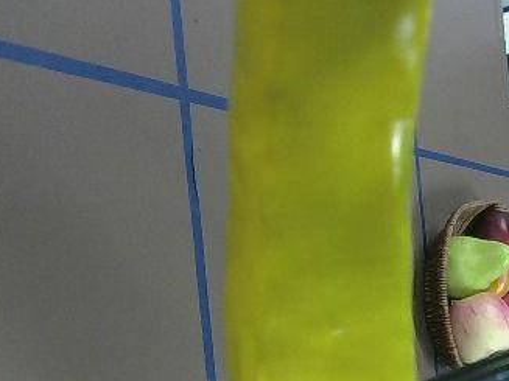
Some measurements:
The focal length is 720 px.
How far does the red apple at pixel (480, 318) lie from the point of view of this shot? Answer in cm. 81.6 cm
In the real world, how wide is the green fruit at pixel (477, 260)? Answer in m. 0.071 m
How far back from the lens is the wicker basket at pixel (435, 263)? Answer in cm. 82.2 cm
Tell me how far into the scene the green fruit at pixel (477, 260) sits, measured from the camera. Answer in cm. 81.6 cm
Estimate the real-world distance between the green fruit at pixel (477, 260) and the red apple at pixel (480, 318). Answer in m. 0.065 m
